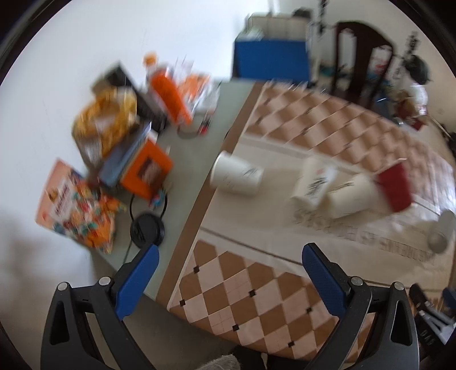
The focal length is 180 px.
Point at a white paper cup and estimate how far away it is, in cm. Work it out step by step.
Pixel: (233, 174)
Edges: (213, 167), (259, 183)
Apparent size = √((259 − 213)² + (183 − 167)²) = 49 px
Real size ≈ 10.1 cm
Depth = focal length × real size / apparent size = 180 × 10.1 / 49 = 37.1 cm
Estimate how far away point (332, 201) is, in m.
0.31
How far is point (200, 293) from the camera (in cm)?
32.8
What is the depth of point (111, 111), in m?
0.30
